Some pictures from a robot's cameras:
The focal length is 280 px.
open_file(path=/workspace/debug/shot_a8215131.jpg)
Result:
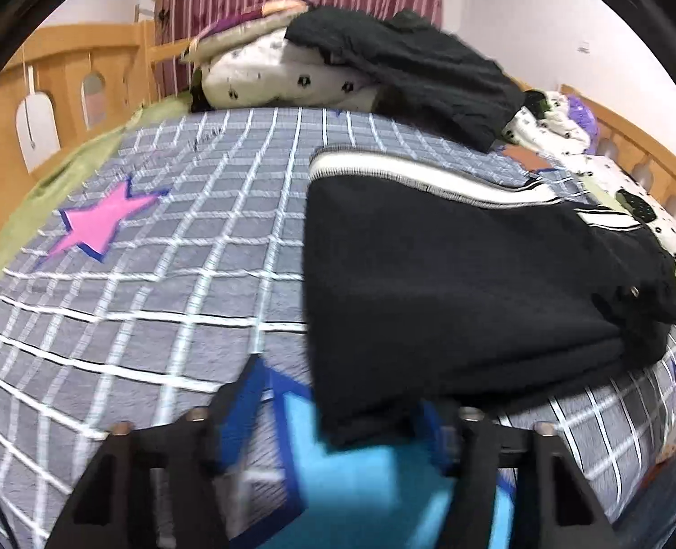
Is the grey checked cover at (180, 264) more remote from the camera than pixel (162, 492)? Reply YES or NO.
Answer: YES
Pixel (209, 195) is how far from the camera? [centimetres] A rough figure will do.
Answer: Pixel (209, 195) appears at a camera distance of 24 cm.
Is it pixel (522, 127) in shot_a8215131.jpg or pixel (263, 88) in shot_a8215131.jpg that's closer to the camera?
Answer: Between pixel (522, 127) in shot_a8215131.jpg and pixel (263, 88) in shot_a8215131.jpg, the one closer to the camera is pixel (263, 88) in shot_a8215131.jpg.
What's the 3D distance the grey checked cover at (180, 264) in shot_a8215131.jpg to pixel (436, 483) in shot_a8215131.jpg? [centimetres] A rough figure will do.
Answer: Going straight from the grey checked cover at (180, 264) in shot_a8215131.jpg to pixel (436, 483) in shot_a8215131.jpg covers 20 cm.
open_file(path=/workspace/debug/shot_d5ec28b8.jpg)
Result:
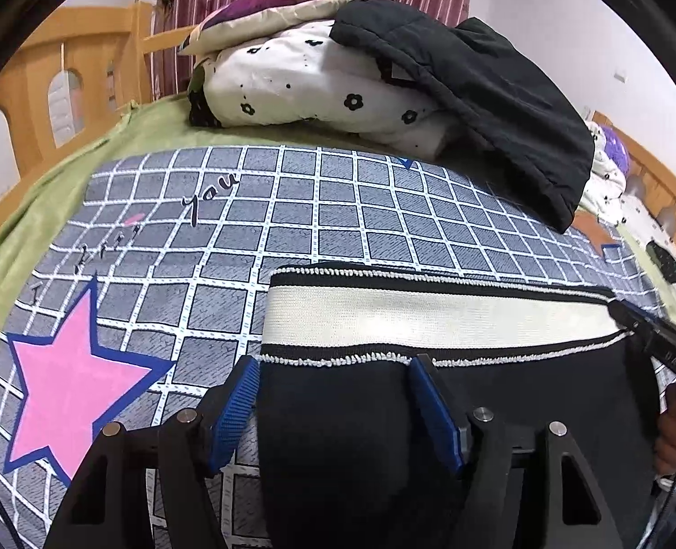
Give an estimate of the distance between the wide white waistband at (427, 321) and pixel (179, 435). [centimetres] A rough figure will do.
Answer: The distance of the wide white waistband at (427, 321) from pixel (179, 435) is about 11 cm.
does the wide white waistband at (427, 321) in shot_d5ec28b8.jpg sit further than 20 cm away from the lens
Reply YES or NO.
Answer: NO
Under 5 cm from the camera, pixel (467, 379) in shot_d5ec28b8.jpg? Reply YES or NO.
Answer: NO
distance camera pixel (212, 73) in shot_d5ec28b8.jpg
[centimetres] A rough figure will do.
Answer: Along the camera's viewing axis, pixel (212, 73) in shot_d5ec28b8.jpg is 34 cm out.
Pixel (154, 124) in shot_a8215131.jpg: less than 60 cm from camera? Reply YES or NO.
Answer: YES
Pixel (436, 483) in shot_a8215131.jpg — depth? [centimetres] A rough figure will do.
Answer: The z-distance from the camera to pixel (436, 483) in shot_a8215131.jpg is 9 cm.
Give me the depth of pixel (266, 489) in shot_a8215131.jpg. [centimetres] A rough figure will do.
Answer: The range from the camera to pixel (266, 489) in shot_a8215131.jpg is 8 cm.
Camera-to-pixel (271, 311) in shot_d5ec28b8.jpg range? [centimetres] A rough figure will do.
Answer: The camera is separated from pixel (271, 311) in shot_d5ec28b8.jpg by 12 cm.
